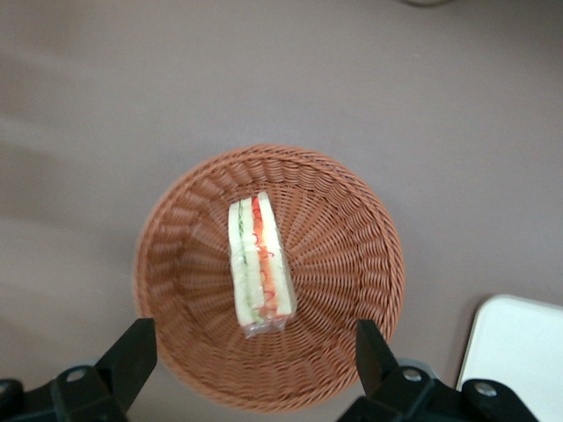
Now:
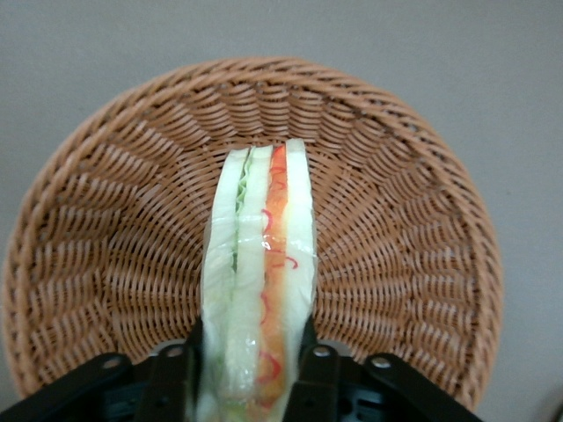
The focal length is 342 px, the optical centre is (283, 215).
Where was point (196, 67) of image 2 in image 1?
[211, 159]
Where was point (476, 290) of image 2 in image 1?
[385, 246]
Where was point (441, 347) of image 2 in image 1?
[378, 283]
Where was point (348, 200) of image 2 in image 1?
[309, 210]
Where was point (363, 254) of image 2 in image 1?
[324, 239]
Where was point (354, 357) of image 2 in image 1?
[332, 300]
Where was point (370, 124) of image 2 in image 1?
[308, 168]
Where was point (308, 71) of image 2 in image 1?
[269, 149]
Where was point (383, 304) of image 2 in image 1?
[342, 266]
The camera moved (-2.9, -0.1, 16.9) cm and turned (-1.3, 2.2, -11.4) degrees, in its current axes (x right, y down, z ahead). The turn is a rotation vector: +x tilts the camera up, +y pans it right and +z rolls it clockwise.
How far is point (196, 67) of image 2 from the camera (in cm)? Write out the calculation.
Same point in image 1: (211, 159)
Lens distortion: small
Without the rotation = (211, 159) rotated by (1.3, -2.2, 11.4) degrees = (210, 136)
Disparity in y = 136 - 67 = 69 px
Pixels from centre = 136 - 215 = -79 px
Depth = (focal length × move down - pixels from centre × move ahead) / disparity = (342 × (-0.1) - (-79) × 16.9) / 69 = (-34.2 - (-1335.1)) / 69 = 1300.9 / 69 = 18.9 cm
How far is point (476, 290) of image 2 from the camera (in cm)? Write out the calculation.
Same point in image 1: (385, 246)
Lens distortion: small
Without the rotation = (385, 246) rotated by (1.3, -2.2, 11.4) degrees = (363, 256)
Disparity in x = 363 - 476 = -113 px
Pixels from centre = 363 - 283 = 80 px
Depth = (focal length × move right - pixels from centre × move ahead) / disparity = (342 × (-2.9) - 80 × 16.9) / (-113) = (-991.8 - 1352) / (-113) = -2343.8 / (-113) = 20.7 cm
